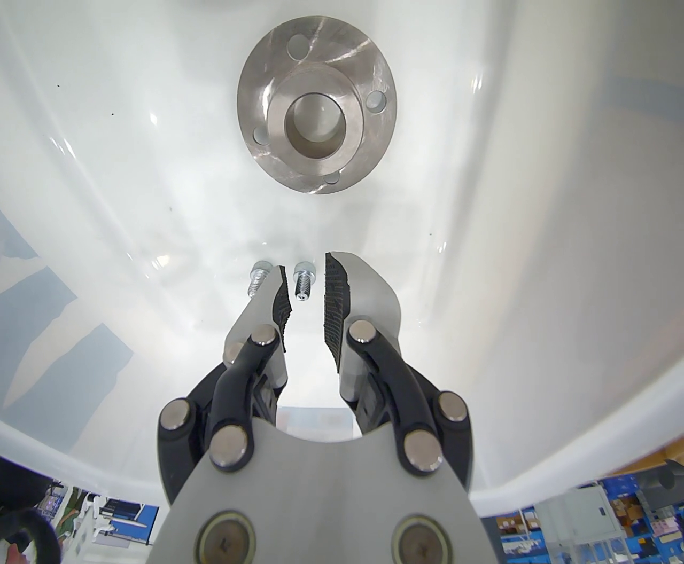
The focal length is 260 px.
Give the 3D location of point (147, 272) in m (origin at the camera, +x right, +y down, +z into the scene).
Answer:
(-0.108, -0.001, 0.156)

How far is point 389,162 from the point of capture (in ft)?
0.346

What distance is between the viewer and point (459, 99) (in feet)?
0.291

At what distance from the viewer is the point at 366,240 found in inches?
5.17

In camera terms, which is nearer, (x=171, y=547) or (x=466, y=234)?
(x=171, y=547)

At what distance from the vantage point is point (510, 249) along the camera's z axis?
5.03 inches

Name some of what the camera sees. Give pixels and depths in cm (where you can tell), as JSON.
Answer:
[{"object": "tray", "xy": [560, 267]}, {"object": "grey metal flange", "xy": [316, 117], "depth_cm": 9.5}]

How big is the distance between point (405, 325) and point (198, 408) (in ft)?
0.449

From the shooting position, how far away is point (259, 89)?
0.275 feet

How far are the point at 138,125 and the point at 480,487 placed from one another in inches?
8.38

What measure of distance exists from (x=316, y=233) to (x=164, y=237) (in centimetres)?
8.2

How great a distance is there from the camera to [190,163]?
11.1cm

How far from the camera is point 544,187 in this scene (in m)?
0.107

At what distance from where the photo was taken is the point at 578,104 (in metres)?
0.085

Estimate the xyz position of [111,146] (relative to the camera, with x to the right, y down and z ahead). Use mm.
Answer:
(-92, -55, 108)

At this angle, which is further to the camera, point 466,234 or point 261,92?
point 466,234

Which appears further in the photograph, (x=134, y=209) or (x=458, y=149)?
(x=134, y=209)

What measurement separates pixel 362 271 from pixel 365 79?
0.068 meters
